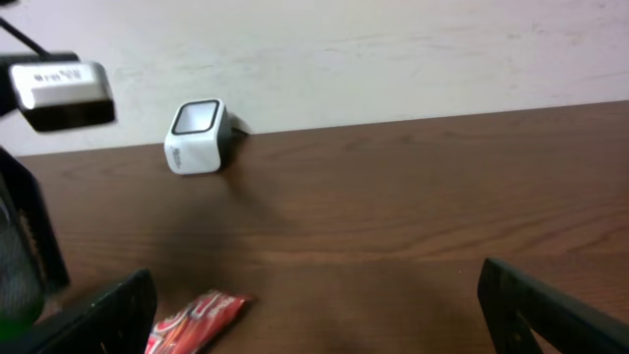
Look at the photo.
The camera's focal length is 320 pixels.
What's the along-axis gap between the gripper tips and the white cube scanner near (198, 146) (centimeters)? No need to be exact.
38
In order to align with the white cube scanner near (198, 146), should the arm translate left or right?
left
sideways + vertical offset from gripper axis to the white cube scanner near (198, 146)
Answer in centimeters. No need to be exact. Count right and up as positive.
-17, -9
